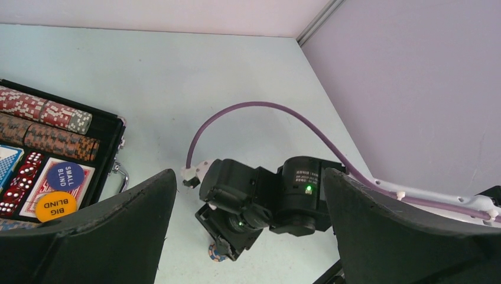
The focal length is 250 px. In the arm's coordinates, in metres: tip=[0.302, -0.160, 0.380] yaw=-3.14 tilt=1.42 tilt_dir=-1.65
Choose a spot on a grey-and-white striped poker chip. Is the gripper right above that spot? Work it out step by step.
Grey-and-white striped poker chip: at (80, 119)
Spot straight below the gripper: (145, 247)
Error right in the picture ≈ -0.148 m
Error up in the picture ≈ 0.184 m
Picture right, in the arm's axes = (cos(yaw), sin(yaw)) = (cos(-3.14), sin(-3.14)) = (-1.000, -0.002)
Picture up, in the arm's axes = (-sin(yaw), cos(yaw)) = (0.002, -1.000)
Move = error right × picture right + error up × picture up = -0.148 × (-1.000, -0.002) + 0.184 × (0.002, -1.000) = (0.148, -0.184) m
New position = tip + move = (0.302, -0.160) + (0.148, -0.184) = (0.450, -0.344) m
Length of the move = √(0.148² + (-0.184)²) = 0.236 m
Lined up (within 0.02 m)? 0.236 ≥ 0.02, so no
